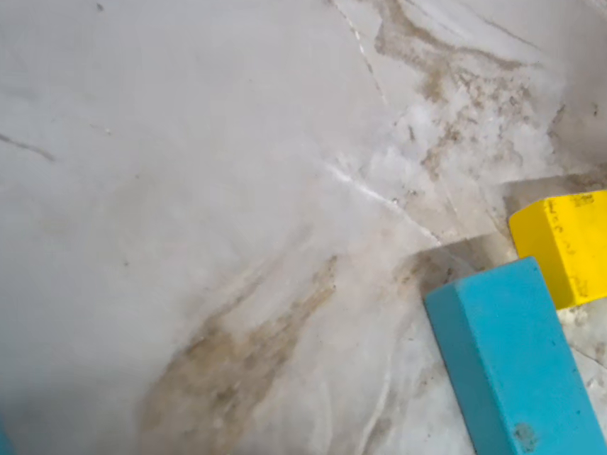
Depth to the point at (35, 165), please. [millimeters]
99

Say the depth of the point at (496, 212). [millimeters]
139

Figure out whether the point at (418, 19) or the point at (45, 71) is nearer the camera.
point at (45, 71)

quick q: the point at (479, 81) farther from cam than the point at (399, 307)?
Yes

Give the depth of the point at (321, 137) relative to the camera. [millimeters]
126

What's the length of the vector from the point at (479, 81) to the point at (399, 307)? [millimeters]
81

